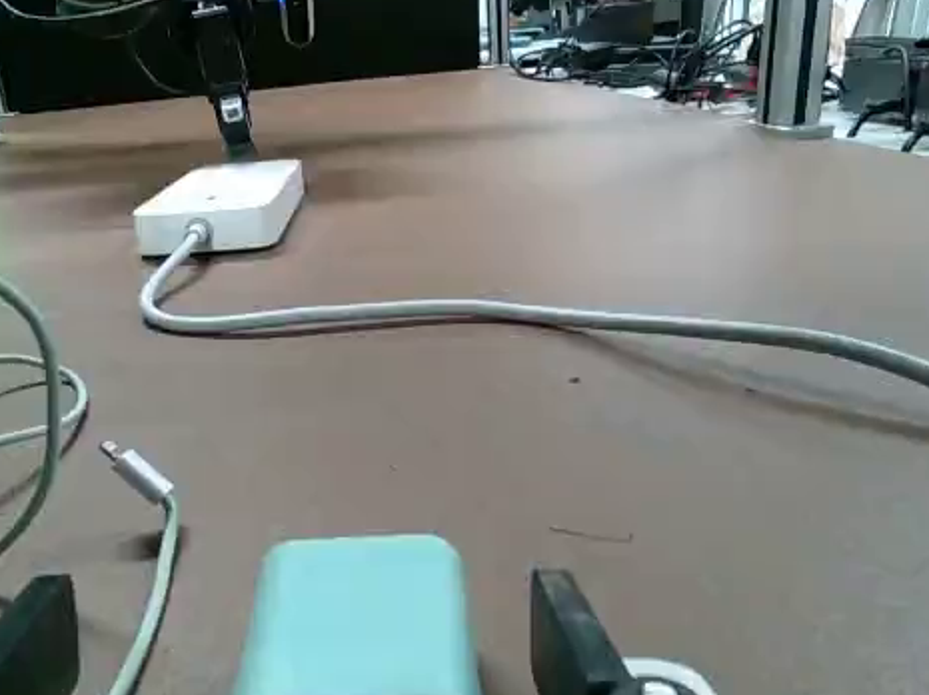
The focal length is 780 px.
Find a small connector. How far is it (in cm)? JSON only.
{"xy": [140, 470], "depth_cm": 21.1}
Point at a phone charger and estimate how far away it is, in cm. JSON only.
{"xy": [354, 646], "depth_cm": 13.1}
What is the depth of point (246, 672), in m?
0.13
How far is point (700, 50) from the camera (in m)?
1.03
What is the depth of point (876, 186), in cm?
48.9
